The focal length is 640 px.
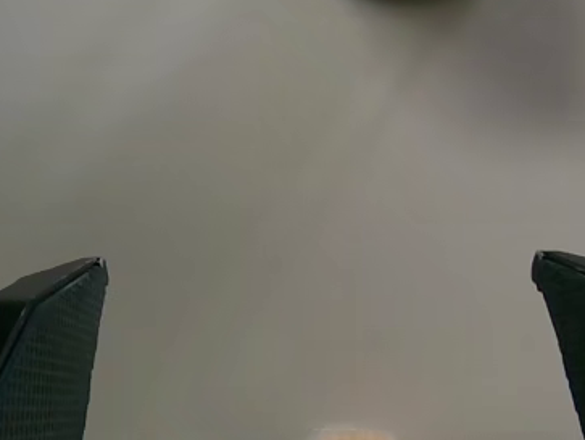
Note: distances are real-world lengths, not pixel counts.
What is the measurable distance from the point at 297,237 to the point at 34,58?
11.4 centimetres

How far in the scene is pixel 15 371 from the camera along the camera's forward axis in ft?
0.218

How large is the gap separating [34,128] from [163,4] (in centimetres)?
6.4

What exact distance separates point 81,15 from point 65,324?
165 millimetres

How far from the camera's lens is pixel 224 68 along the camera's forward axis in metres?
0.228

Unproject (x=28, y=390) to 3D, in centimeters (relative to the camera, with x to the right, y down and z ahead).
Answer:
(-3.0, 1.9, 7.0)

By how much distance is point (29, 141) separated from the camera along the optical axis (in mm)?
216

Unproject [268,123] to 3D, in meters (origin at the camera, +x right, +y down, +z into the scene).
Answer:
(-0.009, -0.036, 0.232)

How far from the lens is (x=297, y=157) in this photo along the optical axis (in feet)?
0.772

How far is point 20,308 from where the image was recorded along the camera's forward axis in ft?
0.242

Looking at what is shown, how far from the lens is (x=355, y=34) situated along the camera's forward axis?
0.237 meters

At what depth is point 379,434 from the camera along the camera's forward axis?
240mm

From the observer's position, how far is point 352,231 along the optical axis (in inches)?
9.46

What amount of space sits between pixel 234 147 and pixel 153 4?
0.059 m

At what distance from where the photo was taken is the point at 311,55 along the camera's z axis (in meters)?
0.234

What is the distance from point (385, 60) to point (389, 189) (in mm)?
48

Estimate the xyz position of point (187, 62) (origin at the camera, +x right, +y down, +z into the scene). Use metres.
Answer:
(-0.038, -0.057, 0.225)
